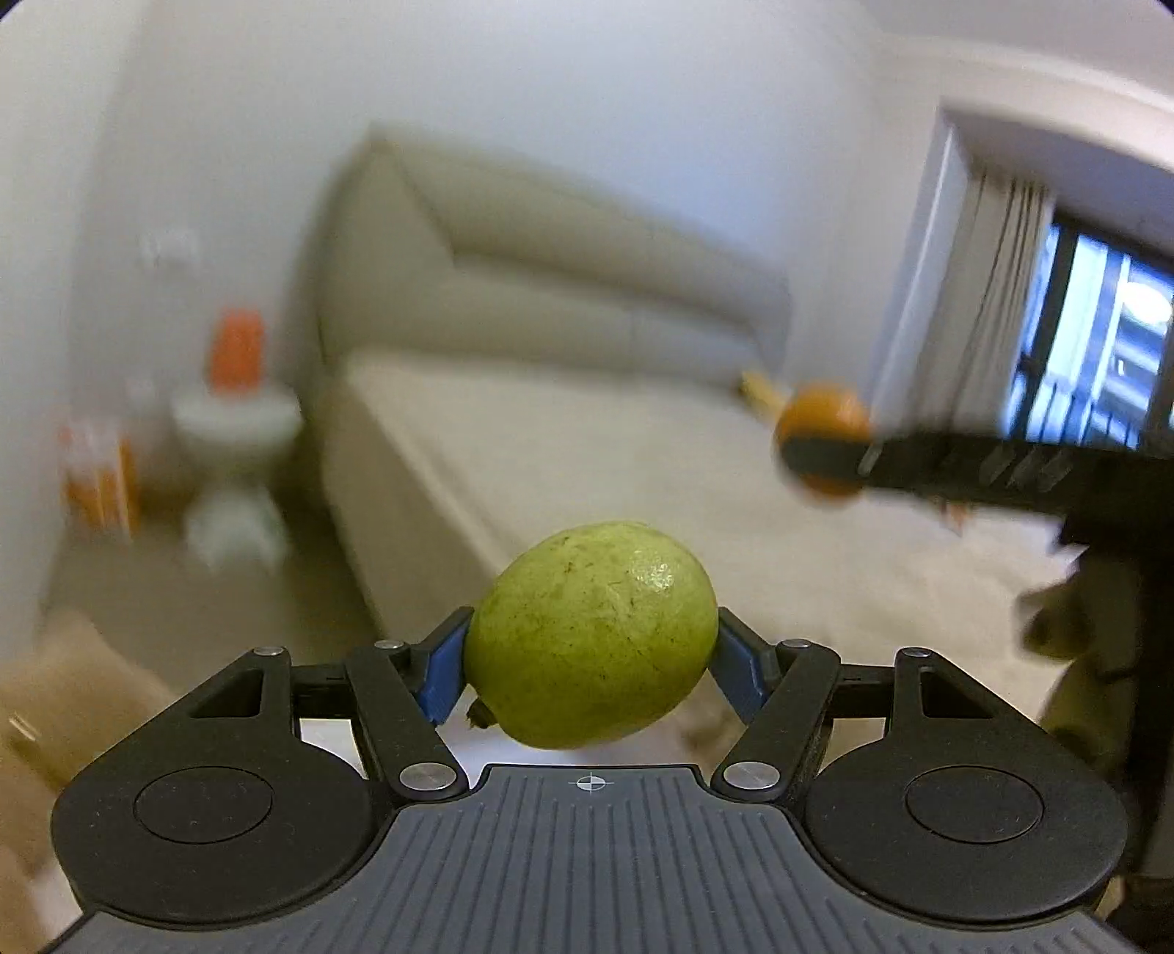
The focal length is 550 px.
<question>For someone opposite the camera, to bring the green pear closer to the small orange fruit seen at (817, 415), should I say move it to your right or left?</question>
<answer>left</answer>
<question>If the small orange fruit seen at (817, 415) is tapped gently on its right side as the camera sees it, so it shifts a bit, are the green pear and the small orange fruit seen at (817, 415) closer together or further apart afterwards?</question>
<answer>closer together</answer>
